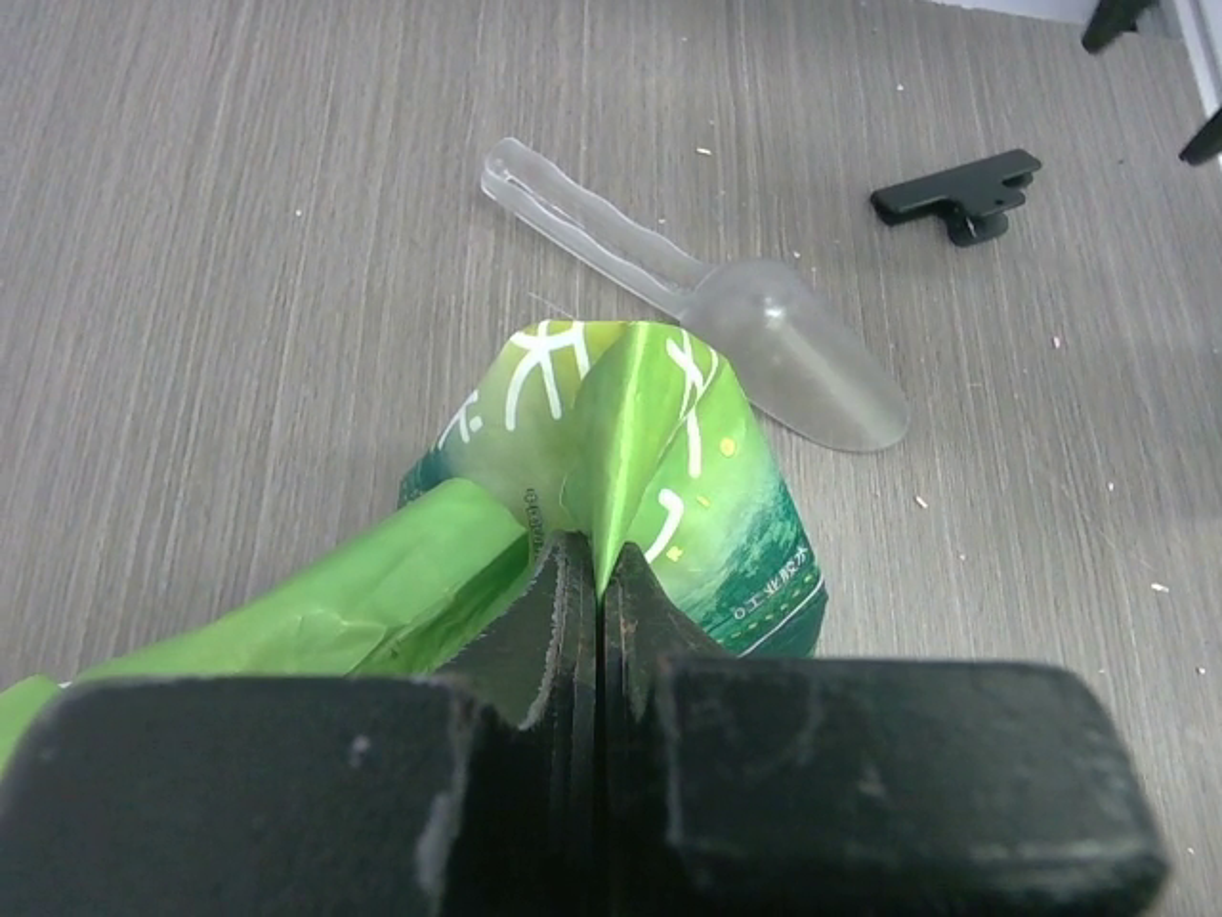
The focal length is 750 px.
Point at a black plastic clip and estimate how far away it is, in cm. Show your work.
Pixel: (969, 195)
Edges: (952, 169), (974, 243)
Apparent size = sqrt((974 - 952)^2 + (243 - 169)^2) = 77 px
Actual size ≈ 4.2 cm
Distance = focal length * actual size / apparent size = 750 * 4.2 / 77 = 40.9 cm
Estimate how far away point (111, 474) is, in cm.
30.1
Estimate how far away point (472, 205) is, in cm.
36.4
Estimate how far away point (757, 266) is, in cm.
33.0
